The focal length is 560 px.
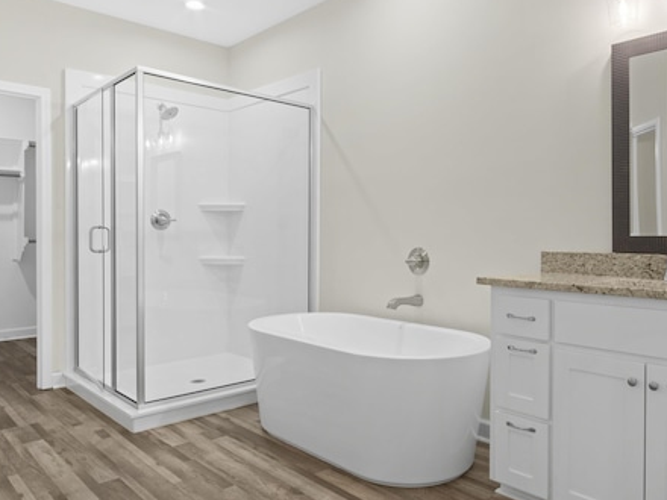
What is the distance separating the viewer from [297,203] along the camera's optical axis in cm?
397

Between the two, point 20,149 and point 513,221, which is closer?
point 513,221

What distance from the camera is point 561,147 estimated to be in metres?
2.58

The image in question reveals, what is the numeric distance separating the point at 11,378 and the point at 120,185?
1.98 meters

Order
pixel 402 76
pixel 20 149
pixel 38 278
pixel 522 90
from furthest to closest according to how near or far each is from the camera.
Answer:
pixel 20 149 > pixel 38 278 > pixel 402 76 > pixel 522 90

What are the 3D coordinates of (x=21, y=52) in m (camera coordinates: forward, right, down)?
(3.90, -2.11, -1.35)

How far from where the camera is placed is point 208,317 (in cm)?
379

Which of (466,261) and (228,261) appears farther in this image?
(228,261)

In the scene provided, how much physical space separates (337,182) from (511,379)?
79.9 inches

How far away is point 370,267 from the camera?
3.59 metres

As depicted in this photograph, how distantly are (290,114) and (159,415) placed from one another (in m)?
2.10

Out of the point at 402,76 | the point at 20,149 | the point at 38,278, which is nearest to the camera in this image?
the point at 402,76

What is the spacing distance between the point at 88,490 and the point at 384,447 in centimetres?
127

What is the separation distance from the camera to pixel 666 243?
2222mm

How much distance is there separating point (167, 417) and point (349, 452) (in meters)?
1.25

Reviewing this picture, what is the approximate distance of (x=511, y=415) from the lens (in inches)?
85.7

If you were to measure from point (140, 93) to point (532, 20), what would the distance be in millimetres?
2188

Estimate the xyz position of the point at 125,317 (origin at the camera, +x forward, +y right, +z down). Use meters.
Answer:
(3.45, -1.24, 0.40)

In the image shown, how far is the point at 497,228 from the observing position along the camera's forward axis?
9.37 ft

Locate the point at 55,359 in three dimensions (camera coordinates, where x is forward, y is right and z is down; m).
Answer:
(4.10, -1.95, 0.77)

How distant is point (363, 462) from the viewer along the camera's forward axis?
252cm

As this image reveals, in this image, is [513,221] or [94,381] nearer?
[513,221]

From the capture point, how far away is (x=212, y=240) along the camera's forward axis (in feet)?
12.3
